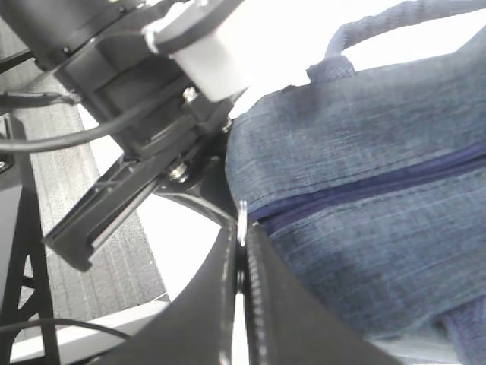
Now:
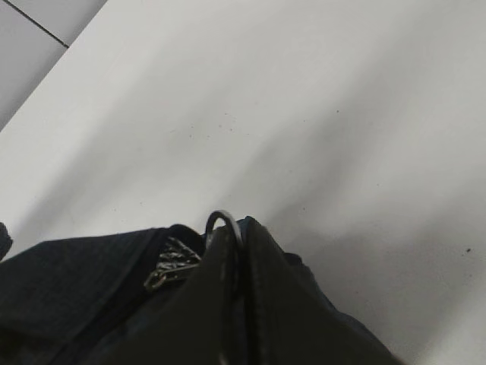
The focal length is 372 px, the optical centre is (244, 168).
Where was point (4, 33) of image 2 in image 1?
out of view
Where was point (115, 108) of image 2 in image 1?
out of view
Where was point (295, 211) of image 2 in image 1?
out of view
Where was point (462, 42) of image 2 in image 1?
out of view
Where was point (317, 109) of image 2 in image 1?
out of view
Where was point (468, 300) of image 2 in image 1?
out of view
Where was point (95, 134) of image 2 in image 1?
out of view
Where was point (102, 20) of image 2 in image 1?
out of view
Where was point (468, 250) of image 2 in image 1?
out of view
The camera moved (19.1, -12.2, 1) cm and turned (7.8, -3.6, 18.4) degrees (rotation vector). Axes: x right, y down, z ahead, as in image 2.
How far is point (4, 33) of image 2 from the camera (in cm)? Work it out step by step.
Match in image 1: out of view, so can't triangulate
Depth ≈ 65.4 cm
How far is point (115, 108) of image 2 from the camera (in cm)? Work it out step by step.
Match in image 1: out of view, so can't triangulate
Depth ≈ 48.7 cm
